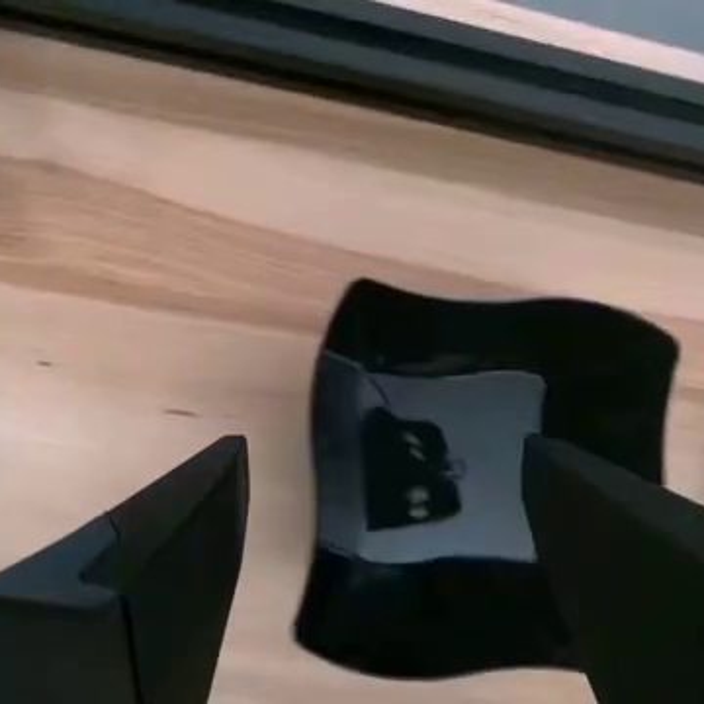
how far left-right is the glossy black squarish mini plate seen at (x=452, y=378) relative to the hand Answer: 0.8 inches to the right
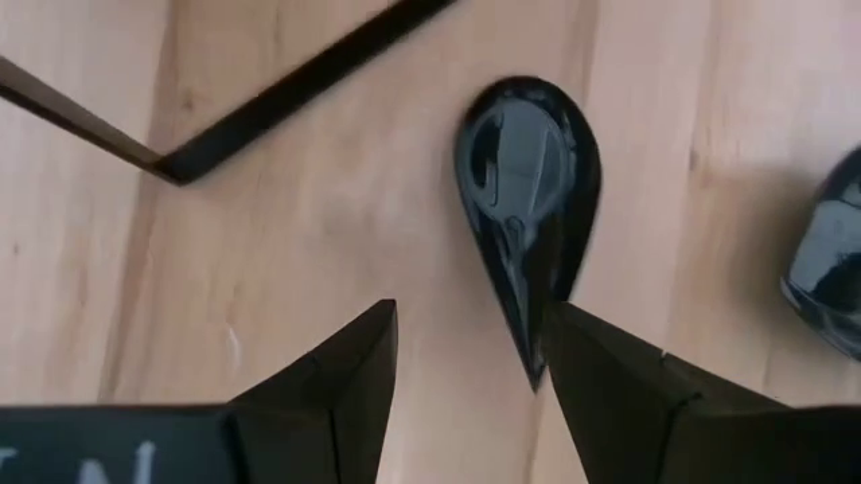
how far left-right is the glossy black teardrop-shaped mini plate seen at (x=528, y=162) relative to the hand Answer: 0.8 inches to the right
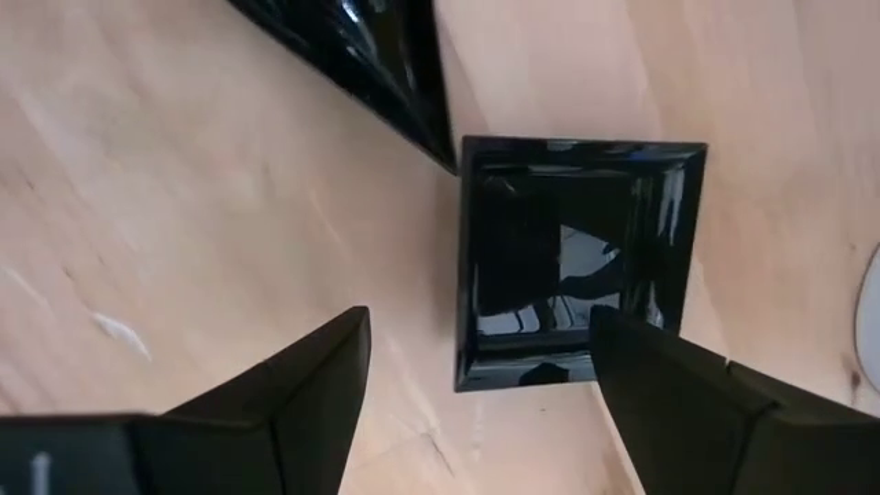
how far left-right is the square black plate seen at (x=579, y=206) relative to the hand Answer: 1.0 inches to the right
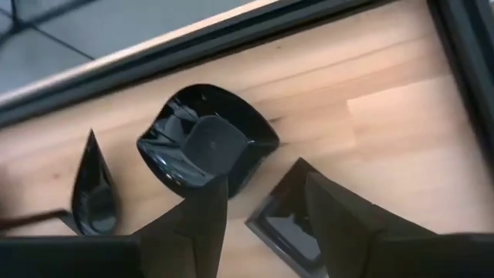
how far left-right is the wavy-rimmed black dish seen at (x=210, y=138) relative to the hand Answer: 1.5 inches to the left
